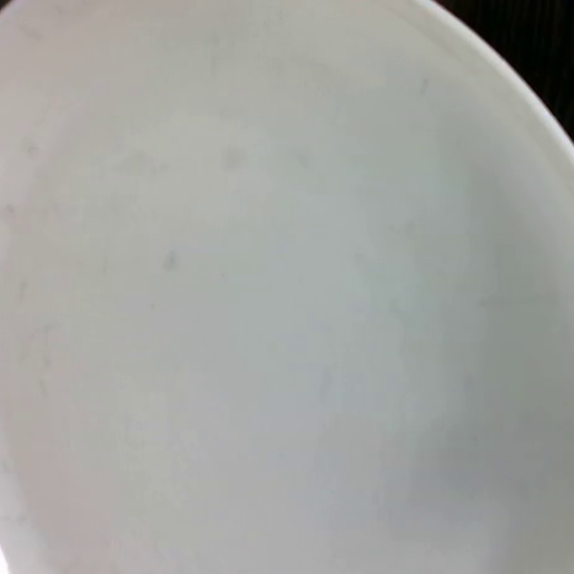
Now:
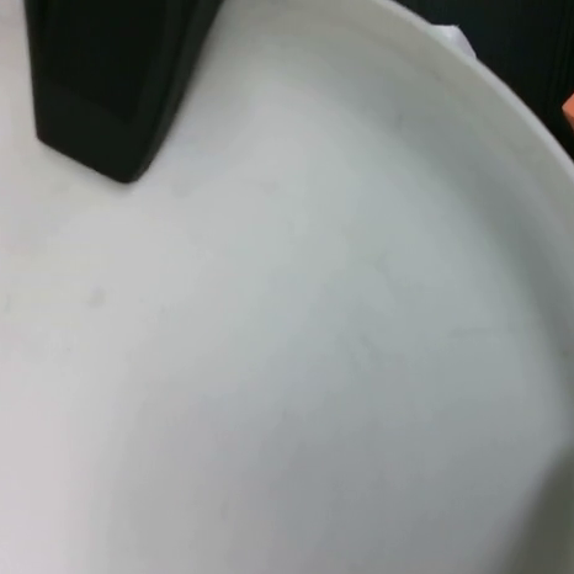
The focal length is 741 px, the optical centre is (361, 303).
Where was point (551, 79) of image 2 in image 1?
out of view
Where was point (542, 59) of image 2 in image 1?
out of view
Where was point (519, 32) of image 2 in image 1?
out of view
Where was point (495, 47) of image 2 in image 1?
out of view
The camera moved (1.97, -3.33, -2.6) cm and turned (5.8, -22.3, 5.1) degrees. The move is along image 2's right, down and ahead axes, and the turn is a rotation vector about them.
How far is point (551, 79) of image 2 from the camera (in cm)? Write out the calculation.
Match in image 1: out of view, so can't triangulate
Depth by eye ≈ 40.2 cm
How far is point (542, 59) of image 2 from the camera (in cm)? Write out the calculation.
Match in image 1: out of view, so can't triangulate
Depth by eye ≈ 40.8 cm
